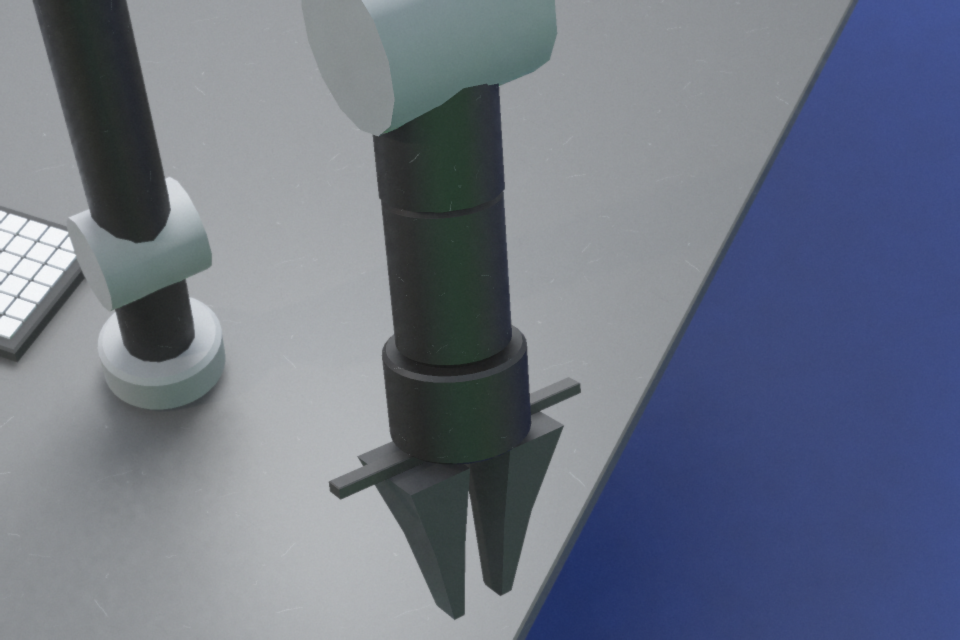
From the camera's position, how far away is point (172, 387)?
100.5cm

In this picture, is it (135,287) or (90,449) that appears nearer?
(135,287)

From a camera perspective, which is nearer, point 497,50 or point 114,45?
point 497,50

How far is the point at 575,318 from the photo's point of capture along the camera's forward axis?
1097 millimetres

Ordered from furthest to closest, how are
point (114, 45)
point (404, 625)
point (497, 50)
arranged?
point (404, 625), point (114, 45), point (497, 50)

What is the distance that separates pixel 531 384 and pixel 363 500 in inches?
6.31

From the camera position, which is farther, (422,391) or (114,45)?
(114,45)

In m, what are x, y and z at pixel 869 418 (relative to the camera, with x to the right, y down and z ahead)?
(0.581, 0.147, 2.100)

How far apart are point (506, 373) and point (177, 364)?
478 millimetres

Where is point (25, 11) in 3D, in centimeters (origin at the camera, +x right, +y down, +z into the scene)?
(-43.2, -29.3, 133.7)

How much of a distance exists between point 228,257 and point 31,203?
0.179 meters

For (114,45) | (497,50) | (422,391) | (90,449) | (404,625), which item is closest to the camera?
(497,50)

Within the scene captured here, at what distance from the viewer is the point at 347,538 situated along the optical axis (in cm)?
95.7

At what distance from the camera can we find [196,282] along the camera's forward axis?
43.72 inches

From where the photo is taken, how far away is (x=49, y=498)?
0.971m

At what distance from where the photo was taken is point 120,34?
824 millimetres

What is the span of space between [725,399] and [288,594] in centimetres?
128.9

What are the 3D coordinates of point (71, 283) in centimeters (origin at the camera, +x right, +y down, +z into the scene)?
(-31.7, -2.8, 109.0)

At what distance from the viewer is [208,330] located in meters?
1.031

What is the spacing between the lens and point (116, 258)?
91.7cm

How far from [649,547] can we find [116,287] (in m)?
1.168

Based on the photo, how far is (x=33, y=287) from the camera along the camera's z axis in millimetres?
1079

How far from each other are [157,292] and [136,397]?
9.6 centimetres
